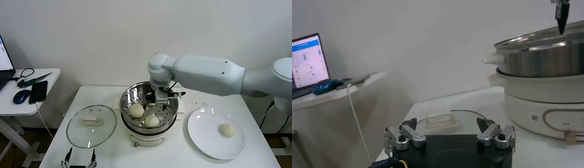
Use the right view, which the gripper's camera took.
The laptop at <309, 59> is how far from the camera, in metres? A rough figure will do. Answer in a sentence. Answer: From the viewpoint of this photo, the laptop at <309, 59> is 0.74 metres away.
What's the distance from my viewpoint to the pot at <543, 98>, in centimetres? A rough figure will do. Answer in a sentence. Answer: Relative to the camera, the pot at <543, 98> sits at a depth of 31 centimetres.
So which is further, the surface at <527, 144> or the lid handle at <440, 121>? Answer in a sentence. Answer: Comparing the surface at <527, 144> with the lid handle at <440, 121>, the object at greater depth is the lid handle at <440, 121>.
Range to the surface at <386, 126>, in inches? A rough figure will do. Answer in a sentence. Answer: The distance between the lens and the surface at <386, 126> is 35 inches.
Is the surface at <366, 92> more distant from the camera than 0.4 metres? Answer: Yes
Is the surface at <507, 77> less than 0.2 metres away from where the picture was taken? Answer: No
